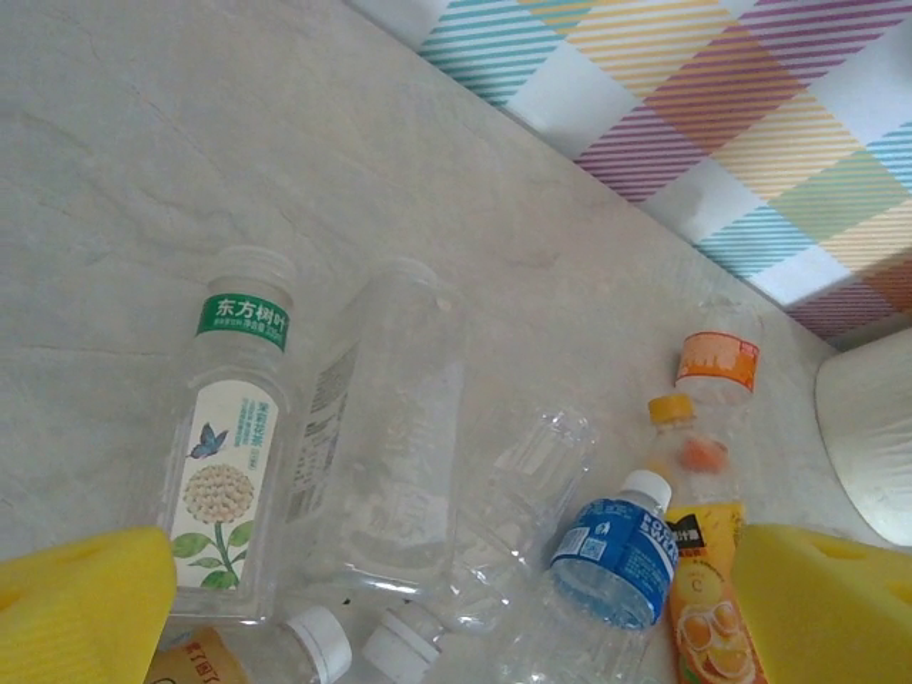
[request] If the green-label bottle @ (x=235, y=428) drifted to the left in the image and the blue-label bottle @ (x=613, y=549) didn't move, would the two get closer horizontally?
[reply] no
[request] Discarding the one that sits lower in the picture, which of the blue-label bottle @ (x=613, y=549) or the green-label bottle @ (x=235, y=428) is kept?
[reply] the green-label bottle
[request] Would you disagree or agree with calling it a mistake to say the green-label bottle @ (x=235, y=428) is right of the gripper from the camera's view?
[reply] agree
